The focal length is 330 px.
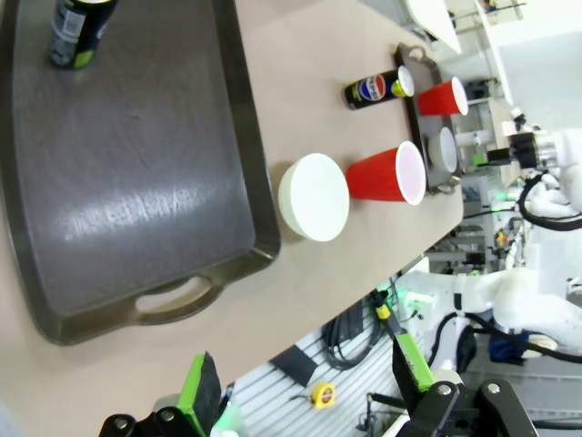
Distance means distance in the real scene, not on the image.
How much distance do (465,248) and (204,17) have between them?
8.966 ft

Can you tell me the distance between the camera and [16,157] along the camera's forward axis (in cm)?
21.1

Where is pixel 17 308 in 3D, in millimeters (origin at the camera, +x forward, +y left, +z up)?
(208, 237, -73)

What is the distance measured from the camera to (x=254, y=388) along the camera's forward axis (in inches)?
22.10

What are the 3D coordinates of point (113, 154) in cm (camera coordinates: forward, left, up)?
(27.9, 16.9, 6.6)

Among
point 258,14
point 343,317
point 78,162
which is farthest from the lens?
point 343,317

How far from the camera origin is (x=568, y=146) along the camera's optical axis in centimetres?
54.9

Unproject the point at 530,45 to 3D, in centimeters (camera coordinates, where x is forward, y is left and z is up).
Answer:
(278.0, -288.5, 213.3)

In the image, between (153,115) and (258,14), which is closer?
(153,115)

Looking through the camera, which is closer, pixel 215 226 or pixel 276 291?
pixel 215 226

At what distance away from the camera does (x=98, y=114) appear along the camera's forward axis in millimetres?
267

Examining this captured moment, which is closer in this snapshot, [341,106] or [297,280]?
[297,280]

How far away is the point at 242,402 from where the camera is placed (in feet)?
1.771

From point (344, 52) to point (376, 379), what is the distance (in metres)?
0.845

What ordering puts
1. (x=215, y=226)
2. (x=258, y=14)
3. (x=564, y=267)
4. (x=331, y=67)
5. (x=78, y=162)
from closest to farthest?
(x=78, y=162) < (x=215, y=226) < (x=258, y=14) < (x=331, y=67) < (x=564, y=267)

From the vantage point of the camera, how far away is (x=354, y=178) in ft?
1.735

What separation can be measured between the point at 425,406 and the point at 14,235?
29.0 centimetres

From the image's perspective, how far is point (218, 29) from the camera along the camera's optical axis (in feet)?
1.192

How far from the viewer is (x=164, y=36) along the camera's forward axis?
312 millimetres

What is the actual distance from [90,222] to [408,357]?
10.91 inches

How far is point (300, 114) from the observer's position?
0.469m

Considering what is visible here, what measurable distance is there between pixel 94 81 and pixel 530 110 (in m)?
5.037

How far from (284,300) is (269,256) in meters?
0.079
